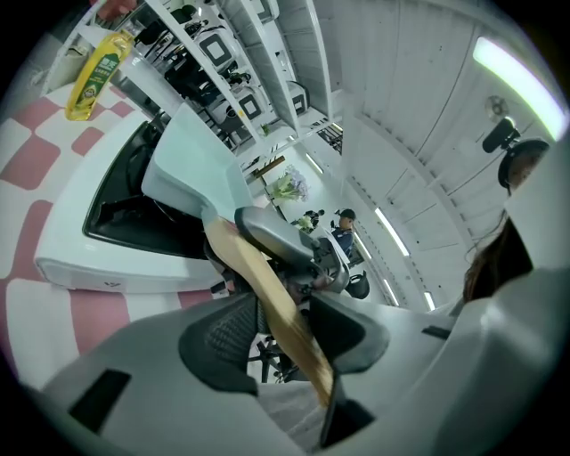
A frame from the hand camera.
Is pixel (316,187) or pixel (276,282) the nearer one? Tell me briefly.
Looks like pixel (276,282).
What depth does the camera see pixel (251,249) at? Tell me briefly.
Around 0.10 m.
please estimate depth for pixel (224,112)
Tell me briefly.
Estimated at 1.23 m.
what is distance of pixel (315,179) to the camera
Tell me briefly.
Close to 4.88 m.
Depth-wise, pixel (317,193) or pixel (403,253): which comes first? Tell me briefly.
Pixel (403,253) is closer to the camera.
